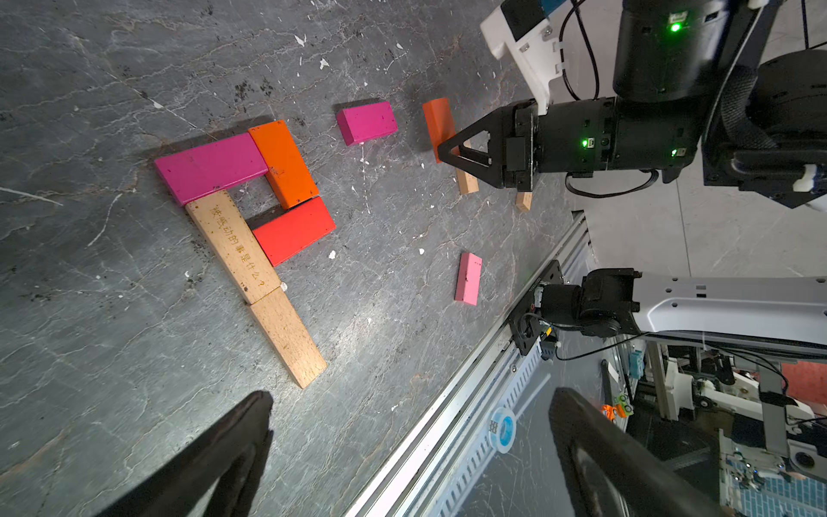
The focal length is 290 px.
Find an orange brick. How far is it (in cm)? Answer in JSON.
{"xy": [284, 163], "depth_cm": 22.3}
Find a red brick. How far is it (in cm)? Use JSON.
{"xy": [293, 231], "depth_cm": 22.3}
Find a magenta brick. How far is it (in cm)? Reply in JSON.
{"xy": [210, 168], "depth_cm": 19.1}
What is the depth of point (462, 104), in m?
0.407
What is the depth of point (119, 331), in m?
0.169
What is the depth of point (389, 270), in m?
0.300
